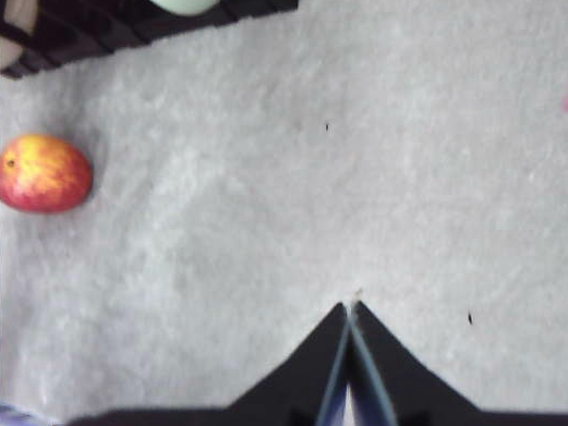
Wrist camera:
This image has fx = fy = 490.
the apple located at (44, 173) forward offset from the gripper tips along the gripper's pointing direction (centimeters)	29.3
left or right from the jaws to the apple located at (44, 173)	left
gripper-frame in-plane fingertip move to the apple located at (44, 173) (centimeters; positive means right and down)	[-26.2, 4.4]
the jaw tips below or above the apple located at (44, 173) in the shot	below
